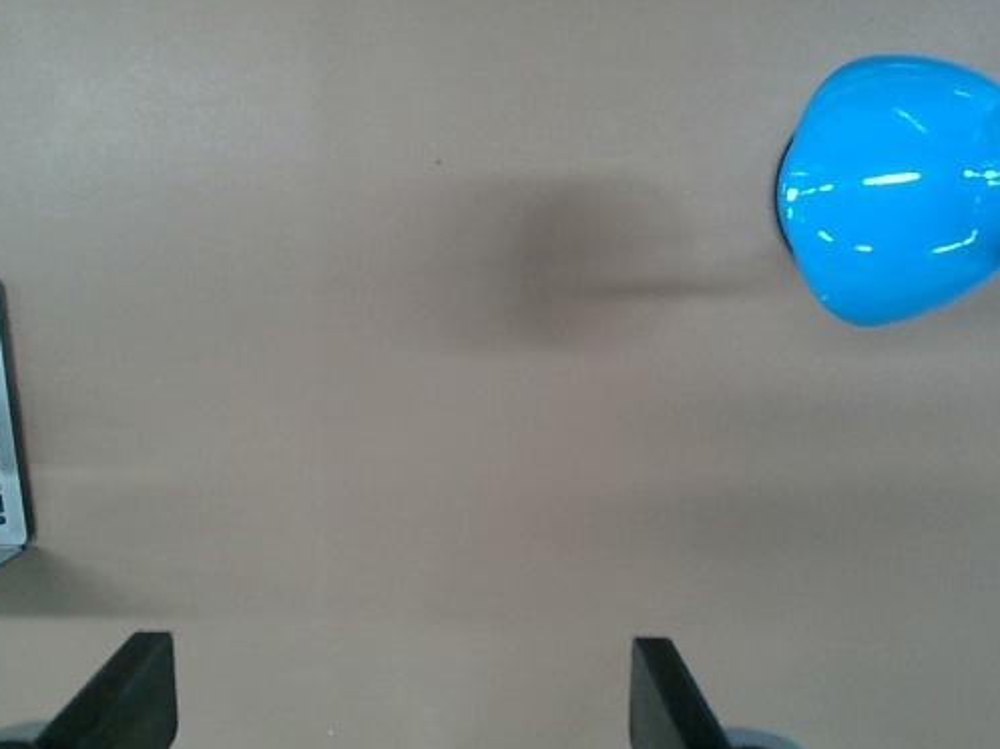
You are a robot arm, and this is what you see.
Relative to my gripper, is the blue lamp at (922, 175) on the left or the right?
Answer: right
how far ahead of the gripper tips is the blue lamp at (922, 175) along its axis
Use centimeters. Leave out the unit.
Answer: 15.0
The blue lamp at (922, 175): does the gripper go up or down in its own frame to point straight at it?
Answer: up
